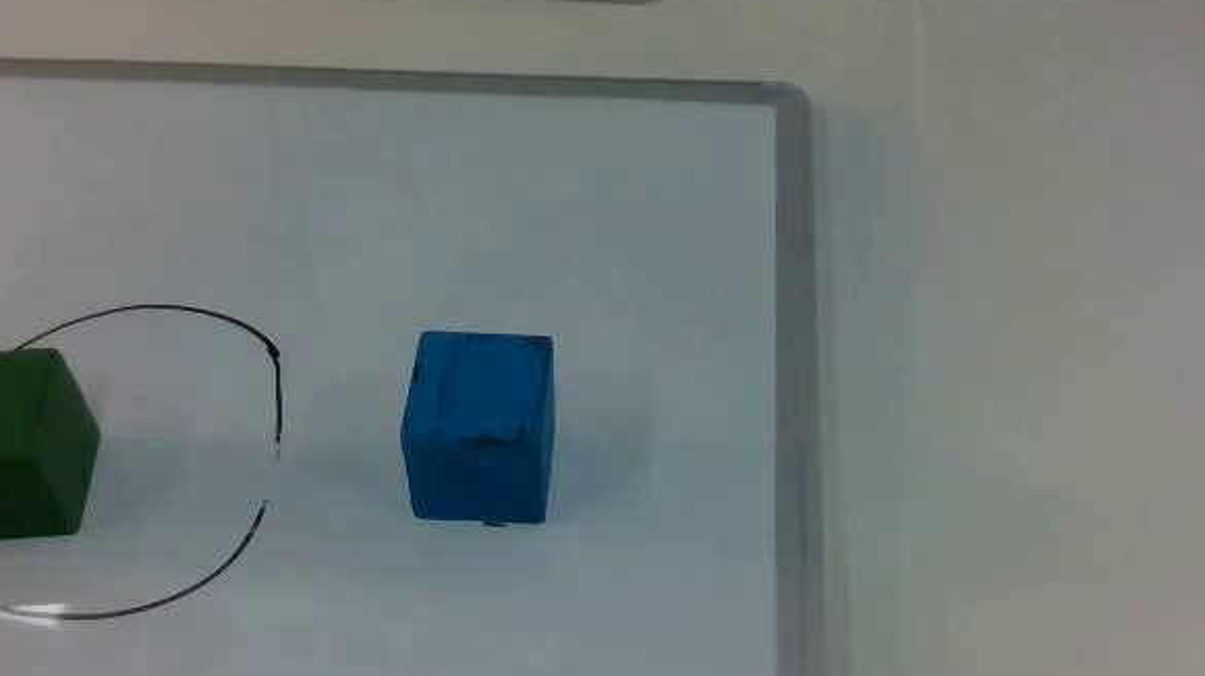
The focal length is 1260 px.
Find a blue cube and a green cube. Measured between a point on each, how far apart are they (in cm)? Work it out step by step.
Blue cube: pixel (480, 413), depth ≈ 42.7 cm
Green cube: pixel (5, 424), depth ≈ 43.5 cm
Offset in the image plane ≈ 16.2 cm
Depth offset = 43.5 − 42.7 = 0.8 cm
Total distance = √(offset in the image plane² + depth offset²) = √(16.2² + 0.8²) = 16.2 cm
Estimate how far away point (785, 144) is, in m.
0.598
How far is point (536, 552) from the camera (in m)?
0.452
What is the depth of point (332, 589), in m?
0.445
